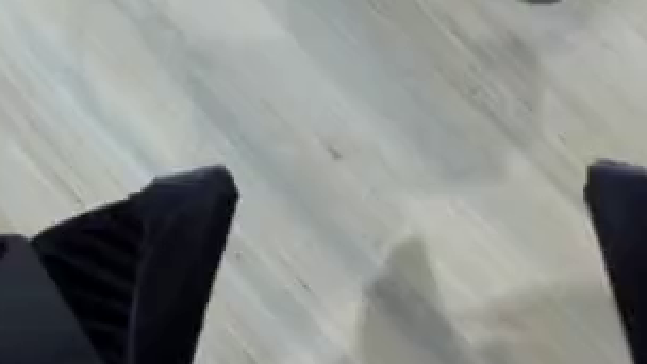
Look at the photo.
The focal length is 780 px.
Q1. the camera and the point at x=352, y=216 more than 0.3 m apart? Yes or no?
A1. yes

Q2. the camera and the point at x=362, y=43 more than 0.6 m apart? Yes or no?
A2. no

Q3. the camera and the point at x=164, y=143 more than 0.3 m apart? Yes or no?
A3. yes

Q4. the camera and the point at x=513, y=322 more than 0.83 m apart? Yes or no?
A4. no

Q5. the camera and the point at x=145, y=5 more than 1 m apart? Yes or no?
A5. no

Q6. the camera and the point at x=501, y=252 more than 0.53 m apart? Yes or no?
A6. no

